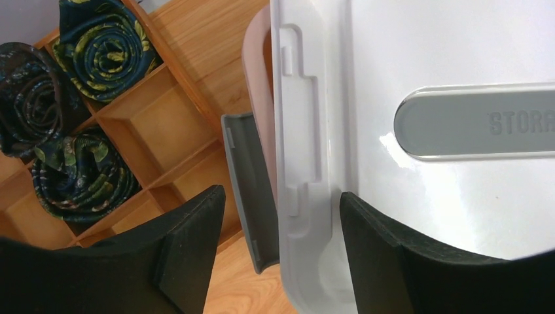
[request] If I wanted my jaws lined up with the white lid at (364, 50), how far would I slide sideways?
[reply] 0.042 metres to the right
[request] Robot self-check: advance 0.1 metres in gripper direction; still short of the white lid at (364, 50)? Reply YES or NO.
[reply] NO
